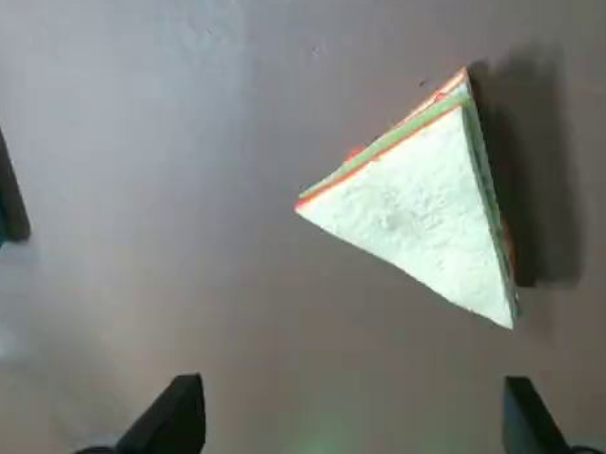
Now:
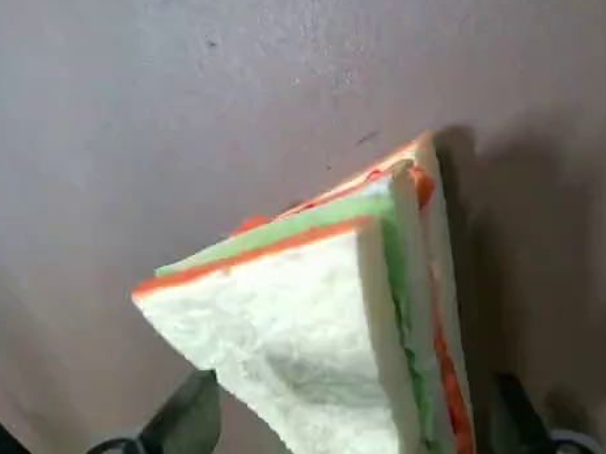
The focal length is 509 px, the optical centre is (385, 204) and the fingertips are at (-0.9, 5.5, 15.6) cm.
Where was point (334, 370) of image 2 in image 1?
[450, 192]
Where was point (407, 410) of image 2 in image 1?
[488, 209]
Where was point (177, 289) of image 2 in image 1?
[340, 185]
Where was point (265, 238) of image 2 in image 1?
[404, 131]
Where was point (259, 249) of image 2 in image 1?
[401, 138]
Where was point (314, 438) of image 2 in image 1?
[433, 255]
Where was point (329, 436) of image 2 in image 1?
[443, 247]
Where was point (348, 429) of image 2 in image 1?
[456, 234]
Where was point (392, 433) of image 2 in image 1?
[484, 223]
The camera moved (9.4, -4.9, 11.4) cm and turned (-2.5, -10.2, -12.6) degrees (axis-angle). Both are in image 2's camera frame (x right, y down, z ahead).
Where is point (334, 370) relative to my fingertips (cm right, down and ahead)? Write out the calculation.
Same point in image 1: (450, 192)
Lens distortion: small
With the camera's turn undone = (450, 192) rotated by (2.5, 10.2, 12.6) degrees = (548, 194)
Parallax in x = 548 − 334 = 214 px
Pixels from centre = 548 − 385 = 163 px
Depth = (focal length × move right − pixels from centre × move ahead) / parallax = (509 × 9.4 − 163 × 11.4) / 214 = (4784.6 − 1858.2) / 214 = 2926.4 / 214 = 13.7 cm
Right of the camera = (x − centre x) × depth / focal length = (334 − 385) × 13.7 / 509 = -1.4 cm
Down from the camera = (y − centre y) × depth / focal length = (370 − 204) × 13.7 / 509 = 4.5 cm
From the fingertips = (right, down, depth) − fingertips = (-1.4, 4.5, 13.7) − (-0.9, 5.5, 15.6) = (-0.5, -1.0, -1.9) cm
If I closed now, would that point be between the fingertips? maybe
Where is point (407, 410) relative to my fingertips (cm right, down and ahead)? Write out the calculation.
Same point in image 1: (488, 209)
Lens distortion: small
With the camera's turn undone = (488, 209) rotated by (2.5, 10.2, 12.6) degrees = (585, 220)
Parallax in y = 220 − 410 = -190 px
Pixels from centre = 220 − 204 = 16 px
Depth = (focal length × move down − pixels from centre × move ahead) / parallax = (509 × (-4.9) − 16 × 11.4) / (-190) = (-2494.1 − 182.4) / (-190) = -2676.5 / (-190) = 14.1 cm
Right of the camera = (x − centre x) × depth / focal length = (407 − 385) × 14.1 / 509 = 0.6 cm
Down from the camera = (y − centre y) × depth / focal length = (410 − 204) × 14.1 / 509 = 5.7 cm
From the fingertips = (right, down, depth) − fingertips = (0.6, 5.7, 14.1) − (-0.9, 5.5, 15.6) = (1.5, 0.2, -1.5) cm
If I closed now, would that point be between the fingertips? yes
